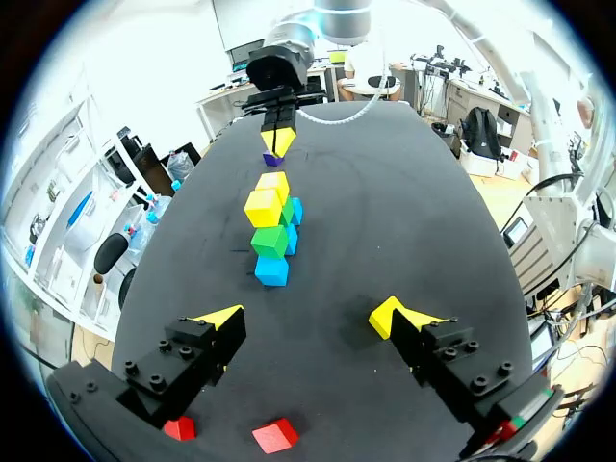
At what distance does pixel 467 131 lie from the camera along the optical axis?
124.9cm

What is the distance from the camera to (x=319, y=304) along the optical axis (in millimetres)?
224

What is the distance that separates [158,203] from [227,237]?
1.258 m

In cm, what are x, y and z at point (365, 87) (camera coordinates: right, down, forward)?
(48.3, -149.1, 159.7)

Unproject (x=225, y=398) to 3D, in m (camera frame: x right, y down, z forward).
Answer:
(-0.106, 0.190, 0.160)

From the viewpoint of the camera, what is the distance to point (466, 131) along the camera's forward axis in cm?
125.9

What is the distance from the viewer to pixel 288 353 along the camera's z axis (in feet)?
0.633

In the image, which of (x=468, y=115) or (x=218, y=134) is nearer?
(x=468, y=115)

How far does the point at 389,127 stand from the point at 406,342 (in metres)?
0.536

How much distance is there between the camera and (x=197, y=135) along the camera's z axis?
226.4 centimetres

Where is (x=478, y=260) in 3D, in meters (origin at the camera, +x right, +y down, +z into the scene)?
(0.229, 0.035, 0.218)

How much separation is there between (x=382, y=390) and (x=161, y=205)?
1.501m

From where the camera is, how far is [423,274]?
224 mm

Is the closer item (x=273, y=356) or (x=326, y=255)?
(x=273, y=356)

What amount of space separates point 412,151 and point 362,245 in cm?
27.7

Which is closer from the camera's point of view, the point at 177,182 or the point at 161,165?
the point at 177,182

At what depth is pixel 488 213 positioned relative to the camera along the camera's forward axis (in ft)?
0.859

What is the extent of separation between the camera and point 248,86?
6.189ft

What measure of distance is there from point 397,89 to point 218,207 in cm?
220.0

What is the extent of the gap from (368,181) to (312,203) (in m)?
0.107

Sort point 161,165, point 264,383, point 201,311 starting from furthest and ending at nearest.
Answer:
point 161,165 → point 201,311 → point 264,383

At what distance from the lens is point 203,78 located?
1.975 m

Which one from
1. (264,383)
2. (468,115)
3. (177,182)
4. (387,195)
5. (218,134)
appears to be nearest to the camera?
(264,383)
